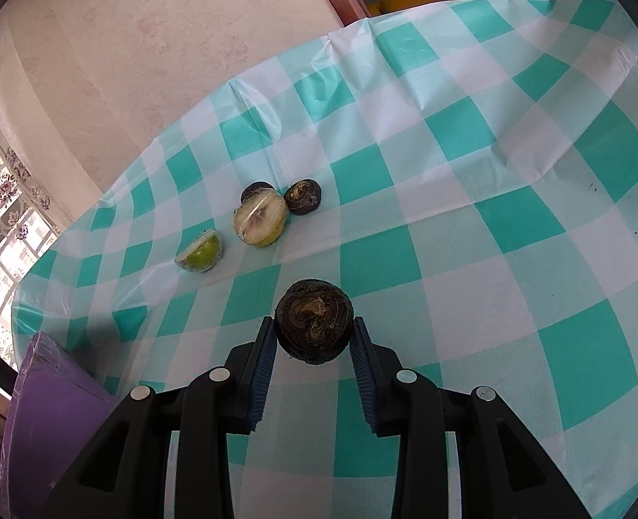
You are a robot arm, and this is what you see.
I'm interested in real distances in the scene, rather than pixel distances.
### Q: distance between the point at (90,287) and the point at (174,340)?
23.1 centimetres.

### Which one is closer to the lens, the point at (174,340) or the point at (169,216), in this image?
The point at (174,340).

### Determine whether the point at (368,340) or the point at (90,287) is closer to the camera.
The point at (368,340).

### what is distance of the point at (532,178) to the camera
15.8 centimetres.

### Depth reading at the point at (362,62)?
23.5 centimetres.

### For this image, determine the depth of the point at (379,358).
9.1 centimetres.

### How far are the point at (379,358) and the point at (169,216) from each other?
37.4 centimetres.

